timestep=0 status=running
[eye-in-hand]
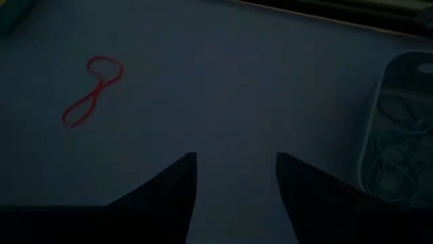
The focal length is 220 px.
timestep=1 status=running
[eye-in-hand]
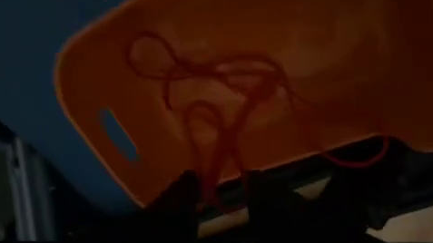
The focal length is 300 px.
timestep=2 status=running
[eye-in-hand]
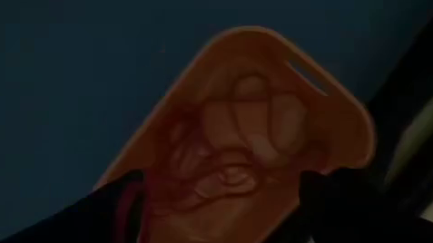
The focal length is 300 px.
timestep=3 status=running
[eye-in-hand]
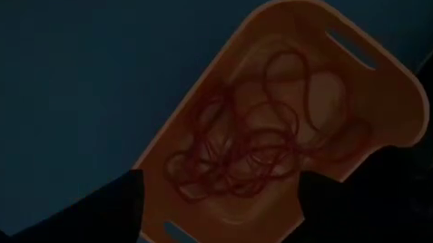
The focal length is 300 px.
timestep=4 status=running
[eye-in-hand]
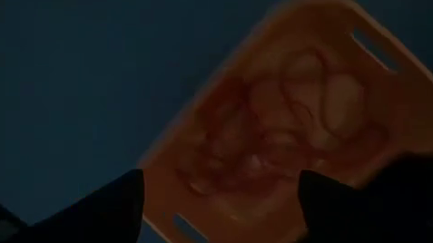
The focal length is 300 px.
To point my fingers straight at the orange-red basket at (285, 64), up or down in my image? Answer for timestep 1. Up.
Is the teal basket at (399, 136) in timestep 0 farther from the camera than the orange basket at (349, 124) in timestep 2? Yes.
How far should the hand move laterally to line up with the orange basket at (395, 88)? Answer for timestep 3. Right 8.8 cm.
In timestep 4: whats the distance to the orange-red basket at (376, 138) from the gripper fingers 11.6 cm.
